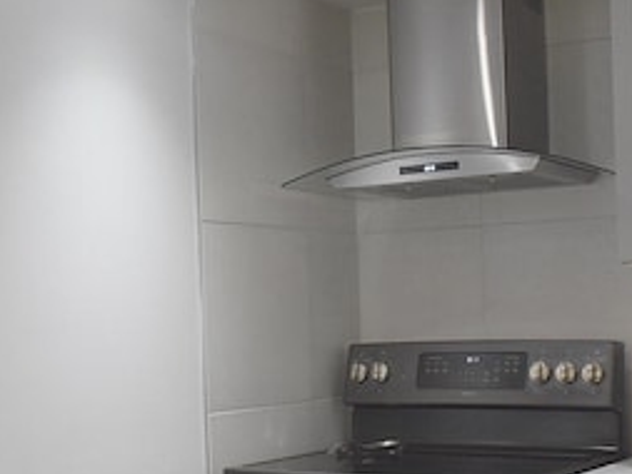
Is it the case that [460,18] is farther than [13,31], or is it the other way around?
[460,18]

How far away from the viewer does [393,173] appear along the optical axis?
3.01 m

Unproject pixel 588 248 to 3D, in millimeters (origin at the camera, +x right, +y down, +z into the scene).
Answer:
(701, 29, 3230)

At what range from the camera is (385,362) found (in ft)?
11.1

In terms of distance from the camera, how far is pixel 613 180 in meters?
3.22

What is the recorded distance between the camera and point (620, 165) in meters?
2.89

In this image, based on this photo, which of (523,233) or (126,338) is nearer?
(126,338)

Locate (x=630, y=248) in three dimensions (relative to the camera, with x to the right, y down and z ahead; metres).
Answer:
(0.72, 0.03, 2.89)

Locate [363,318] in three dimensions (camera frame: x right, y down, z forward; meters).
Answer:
(0.14, 0.23, 3.59)

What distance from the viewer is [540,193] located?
330 centimetres

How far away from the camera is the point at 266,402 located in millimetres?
3180

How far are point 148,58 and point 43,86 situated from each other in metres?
0.35

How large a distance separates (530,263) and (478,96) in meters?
0.50

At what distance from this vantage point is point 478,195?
11.2 ft

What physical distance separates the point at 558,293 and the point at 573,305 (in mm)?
53

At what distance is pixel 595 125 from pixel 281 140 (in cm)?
81

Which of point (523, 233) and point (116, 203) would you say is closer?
point (116, 203)

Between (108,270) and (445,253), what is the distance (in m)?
1.07

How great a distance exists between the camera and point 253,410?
313 centimetres

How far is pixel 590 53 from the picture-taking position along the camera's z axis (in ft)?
10.7

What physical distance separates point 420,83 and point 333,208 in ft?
1.63
